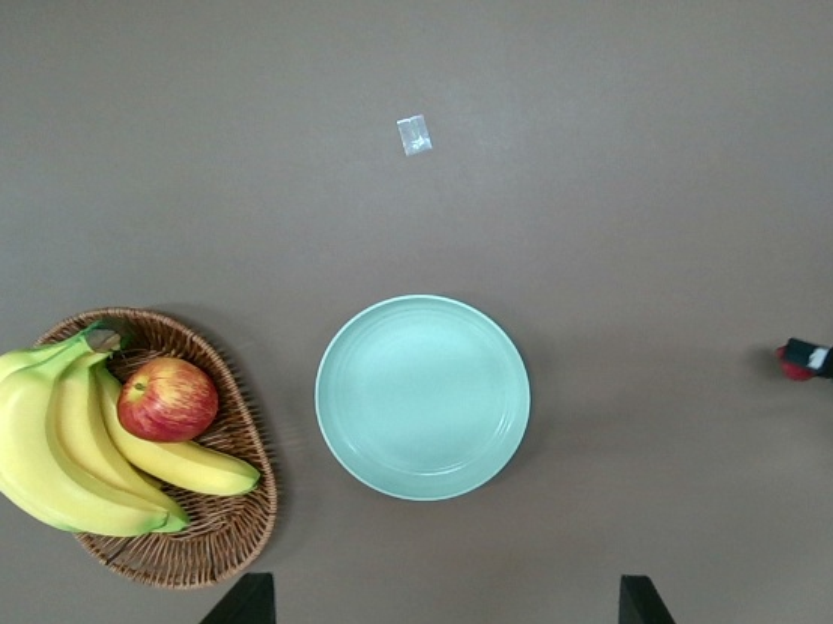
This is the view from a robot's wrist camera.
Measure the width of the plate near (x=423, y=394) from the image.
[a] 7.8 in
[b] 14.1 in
[a]

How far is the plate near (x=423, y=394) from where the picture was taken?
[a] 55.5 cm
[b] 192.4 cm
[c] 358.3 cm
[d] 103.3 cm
[a]

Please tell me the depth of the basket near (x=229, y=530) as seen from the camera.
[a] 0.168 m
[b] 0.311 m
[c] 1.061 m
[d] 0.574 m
[d]

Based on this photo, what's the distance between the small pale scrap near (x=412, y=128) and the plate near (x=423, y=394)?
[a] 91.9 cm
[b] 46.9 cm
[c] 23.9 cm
[c]

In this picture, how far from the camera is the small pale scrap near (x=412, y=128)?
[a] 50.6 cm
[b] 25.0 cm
[a]

